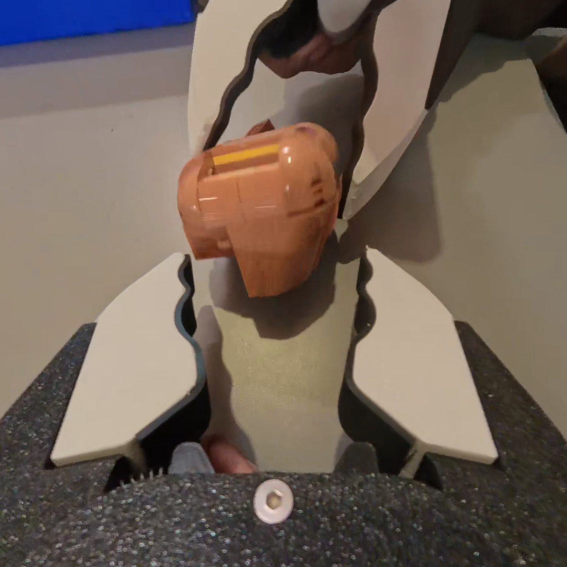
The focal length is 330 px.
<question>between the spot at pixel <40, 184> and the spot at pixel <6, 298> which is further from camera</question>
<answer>The spot at pixel <40, 184></answer>
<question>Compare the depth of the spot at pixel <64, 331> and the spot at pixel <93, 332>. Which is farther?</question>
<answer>The spot at pixel <64, 331></answer>
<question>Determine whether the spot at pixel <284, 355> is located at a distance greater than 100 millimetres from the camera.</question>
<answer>Yes</answer>
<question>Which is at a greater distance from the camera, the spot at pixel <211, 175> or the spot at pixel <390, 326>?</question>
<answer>The spot at pixel <211, 175></answer>
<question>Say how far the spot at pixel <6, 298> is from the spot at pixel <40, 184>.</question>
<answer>78 millimetres</answer>
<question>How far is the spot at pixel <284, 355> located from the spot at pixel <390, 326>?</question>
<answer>80 millimetres</answer>
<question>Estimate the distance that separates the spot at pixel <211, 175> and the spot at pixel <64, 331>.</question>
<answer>114 millimetres</answer>
